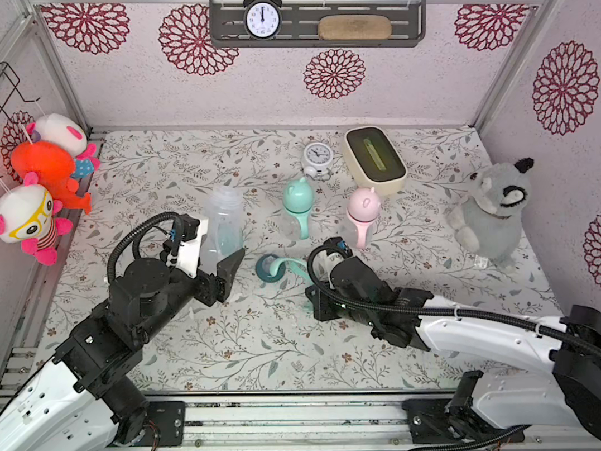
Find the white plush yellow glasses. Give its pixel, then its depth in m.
(25, 213), 0.812 m
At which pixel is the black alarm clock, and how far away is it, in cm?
(263, 18), 91.6 cm
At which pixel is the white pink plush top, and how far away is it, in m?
(51, 128), 0.954 m
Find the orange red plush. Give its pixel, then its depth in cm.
(48, 160), 90.5 cm
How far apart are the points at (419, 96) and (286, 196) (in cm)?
58.8
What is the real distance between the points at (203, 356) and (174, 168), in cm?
50.8
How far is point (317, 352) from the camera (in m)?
0.842
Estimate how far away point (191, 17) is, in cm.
101.0
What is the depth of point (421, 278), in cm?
94.0
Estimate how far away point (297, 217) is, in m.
0.903
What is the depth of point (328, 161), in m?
1.115
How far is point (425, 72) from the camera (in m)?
1.145
